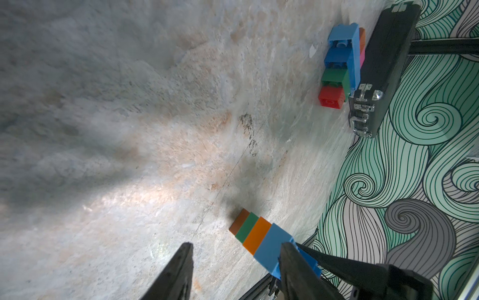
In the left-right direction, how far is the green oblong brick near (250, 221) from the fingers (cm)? 1.6 centimeters to the right.
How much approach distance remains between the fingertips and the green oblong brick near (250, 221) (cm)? 7.9 centimeters.
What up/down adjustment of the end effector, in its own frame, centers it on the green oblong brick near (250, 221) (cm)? 6.6 centimeters down.
